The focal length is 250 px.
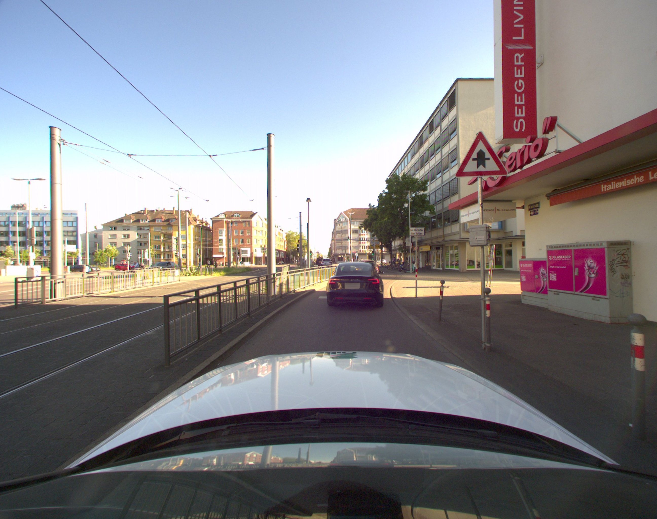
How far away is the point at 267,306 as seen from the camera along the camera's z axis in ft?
24.4

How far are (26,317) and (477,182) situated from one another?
1121 cm

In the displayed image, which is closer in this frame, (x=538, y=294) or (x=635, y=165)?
(x=635, y=165)

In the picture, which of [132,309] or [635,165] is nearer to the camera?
[635,165]

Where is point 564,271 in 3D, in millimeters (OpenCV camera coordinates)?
(5736, 333, 6081)

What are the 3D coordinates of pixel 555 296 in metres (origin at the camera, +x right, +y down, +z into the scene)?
(5.75, 0.98, 6.35)

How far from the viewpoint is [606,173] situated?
17.7 ft

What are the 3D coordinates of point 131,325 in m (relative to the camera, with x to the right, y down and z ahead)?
(-4.57, 1.50, 5.56)

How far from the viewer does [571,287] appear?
5932mm

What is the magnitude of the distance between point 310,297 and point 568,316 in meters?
7.63

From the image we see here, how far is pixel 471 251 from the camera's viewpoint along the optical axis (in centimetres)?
2888

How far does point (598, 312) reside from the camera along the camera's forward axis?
5.36 meters

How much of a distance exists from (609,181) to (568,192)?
88 centimetres

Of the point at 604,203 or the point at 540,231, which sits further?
the point at 540,231

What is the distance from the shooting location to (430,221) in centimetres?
3280

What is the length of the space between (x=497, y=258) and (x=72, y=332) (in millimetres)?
33913

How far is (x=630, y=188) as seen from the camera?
16.9ft

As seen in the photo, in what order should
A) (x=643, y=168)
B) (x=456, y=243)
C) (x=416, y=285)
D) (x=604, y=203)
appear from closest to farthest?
(x=643, y=168) → (x=604, y=203) → (x=416, y=285) → (x=456, y=243)

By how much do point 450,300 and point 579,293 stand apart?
3.24 m

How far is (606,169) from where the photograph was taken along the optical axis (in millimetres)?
5360

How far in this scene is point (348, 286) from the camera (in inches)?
288

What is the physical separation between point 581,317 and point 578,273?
100 cm

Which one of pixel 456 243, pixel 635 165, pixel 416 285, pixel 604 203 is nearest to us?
pixel 635 165
